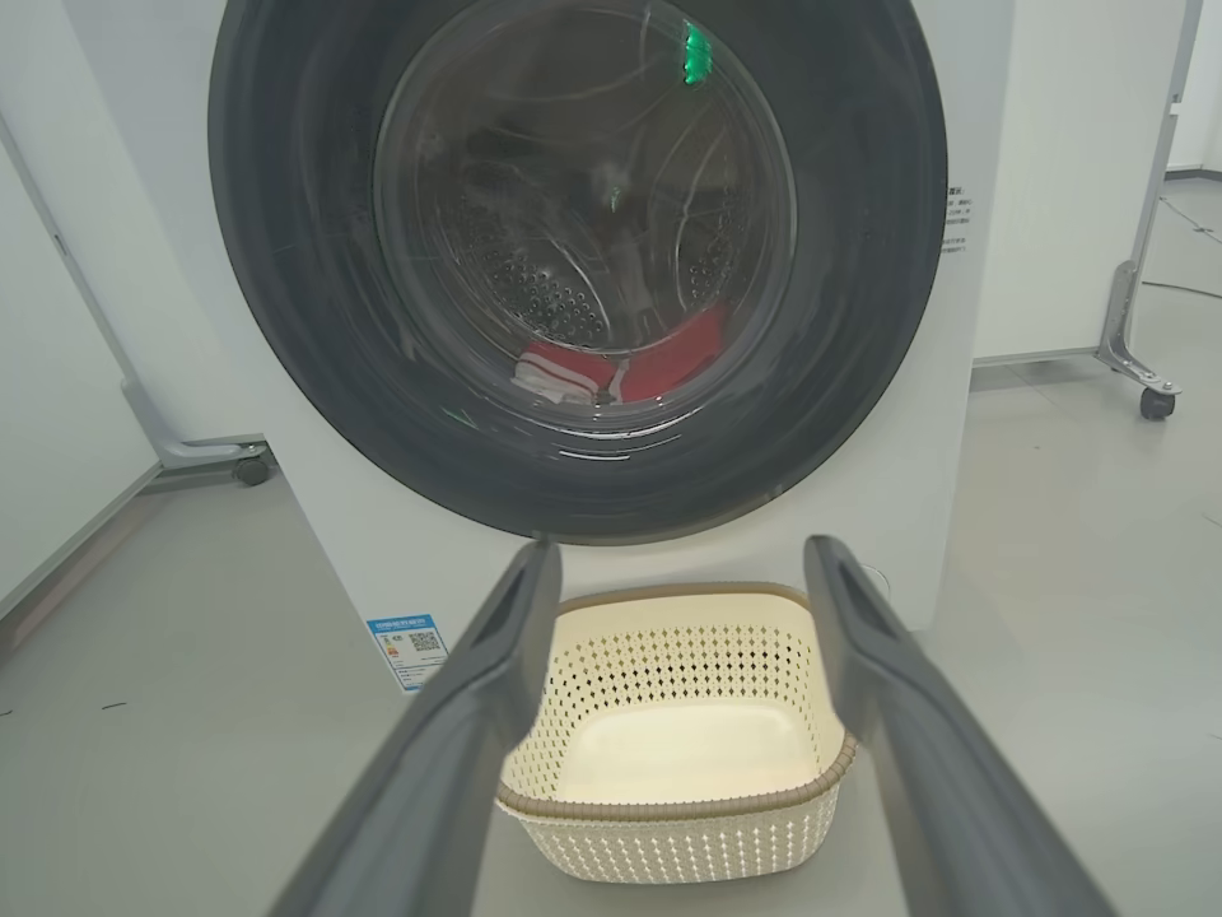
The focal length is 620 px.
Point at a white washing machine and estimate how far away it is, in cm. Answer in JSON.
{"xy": [578, 231], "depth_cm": 51.0}
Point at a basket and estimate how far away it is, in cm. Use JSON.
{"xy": [675, 768], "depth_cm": 60.6}
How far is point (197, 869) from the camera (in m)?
0.565
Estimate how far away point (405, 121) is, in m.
0.420
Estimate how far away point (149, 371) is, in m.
1.098
